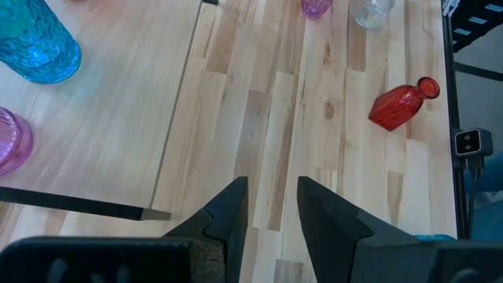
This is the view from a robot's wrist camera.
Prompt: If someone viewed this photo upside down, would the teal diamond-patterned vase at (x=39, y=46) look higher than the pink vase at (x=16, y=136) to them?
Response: No.

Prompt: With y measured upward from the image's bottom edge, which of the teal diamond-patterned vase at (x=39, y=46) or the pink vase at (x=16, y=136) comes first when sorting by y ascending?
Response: The pink vase.

